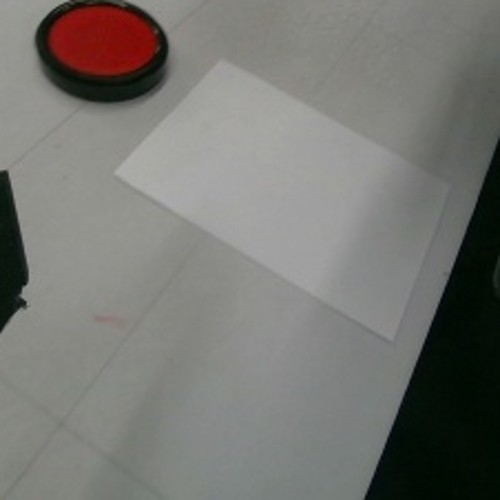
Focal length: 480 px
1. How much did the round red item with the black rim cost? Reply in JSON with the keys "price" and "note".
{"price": null, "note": "The price can't be told from the photo."}
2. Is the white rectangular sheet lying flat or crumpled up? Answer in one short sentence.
The white sheet is lying flat.
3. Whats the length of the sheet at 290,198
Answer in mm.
Somewhere around 149 mm.
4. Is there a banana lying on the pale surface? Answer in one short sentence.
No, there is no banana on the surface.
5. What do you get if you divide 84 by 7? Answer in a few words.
It is 12.
